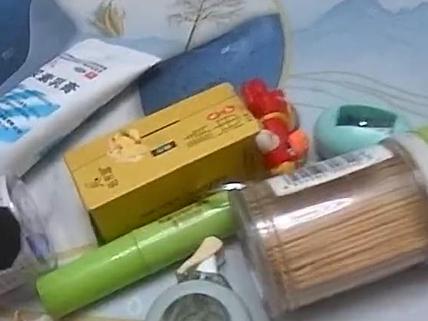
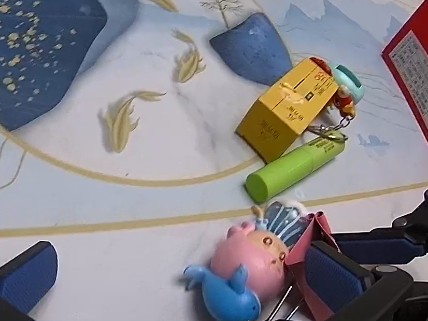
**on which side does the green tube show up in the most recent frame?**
right

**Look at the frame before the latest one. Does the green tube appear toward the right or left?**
left

